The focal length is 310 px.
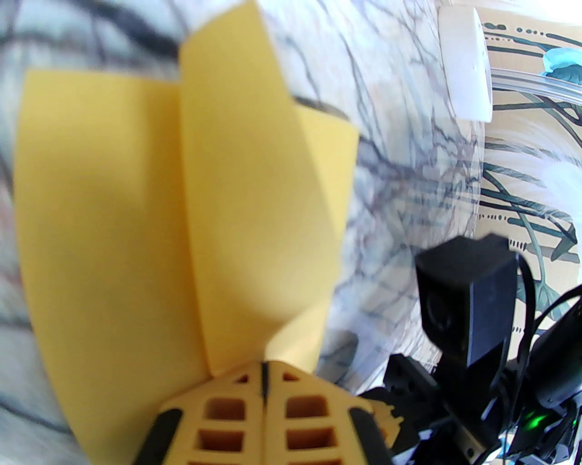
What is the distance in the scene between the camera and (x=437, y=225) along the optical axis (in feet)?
0.723

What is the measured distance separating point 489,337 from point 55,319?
0.457 feet

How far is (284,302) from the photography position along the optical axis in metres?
0.077

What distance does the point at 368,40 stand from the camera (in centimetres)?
10.2

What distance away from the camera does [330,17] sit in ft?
0.274

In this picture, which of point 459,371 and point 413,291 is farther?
point 413,291

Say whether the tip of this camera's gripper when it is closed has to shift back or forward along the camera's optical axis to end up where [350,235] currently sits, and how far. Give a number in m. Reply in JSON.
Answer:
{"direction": "forward", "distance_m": 0.024}

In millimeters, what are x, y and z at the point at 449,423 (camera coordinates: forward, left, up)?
(98, -90, -97)

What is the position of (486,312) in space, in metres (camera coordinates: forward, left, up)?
(0.085, -0.083, -0.033)

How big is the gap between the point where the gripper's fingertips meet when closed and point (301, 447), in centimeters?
3.7

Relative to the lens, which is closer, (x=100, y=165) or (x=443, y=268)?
(x=100, y=165)

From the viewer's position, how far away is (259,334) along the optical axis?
78 mm

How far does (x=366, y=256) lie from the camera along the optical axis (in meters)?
0.129

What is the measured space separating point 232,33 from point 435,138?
0.184 metres

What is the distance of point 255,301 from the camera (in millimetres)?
72

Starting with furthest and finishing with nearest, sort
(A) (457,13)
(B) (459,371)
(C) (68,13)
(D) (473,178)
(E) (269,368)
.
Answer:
(D) (473,178), (A) (457,13), (B) (459,371), (E) (269,368), (C) (68,13)

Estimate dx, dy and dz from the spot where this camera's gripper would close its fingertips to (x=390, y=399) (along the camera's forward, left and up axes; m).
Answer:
(0.034, -0.071, -0.045)

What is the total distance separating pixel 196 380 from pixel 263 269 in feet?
0.118

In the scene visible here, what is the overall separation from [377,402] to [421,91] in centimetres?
17.7

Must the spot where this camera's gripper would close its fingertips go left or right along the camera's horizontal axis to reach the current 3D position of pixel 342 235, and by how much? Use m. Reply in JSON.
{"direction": "right", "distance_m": 0.034}

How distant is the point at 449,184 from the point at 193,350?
25.7 cm

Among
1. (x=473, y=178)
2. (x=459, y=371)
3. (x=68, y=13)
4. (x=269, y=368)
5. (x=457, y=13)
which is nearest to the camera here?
(x=68, y=13)

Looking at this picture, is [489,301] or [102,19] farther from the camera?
[489,301]

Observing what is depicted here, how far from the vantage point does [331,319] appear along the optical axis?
120mm

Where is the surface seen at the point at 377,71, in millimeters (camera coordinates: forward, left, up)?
(109, -48, 64)

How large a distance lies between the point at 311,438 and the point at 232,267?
0.047m

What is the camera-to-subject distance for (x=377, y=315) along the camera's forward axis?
0.159m
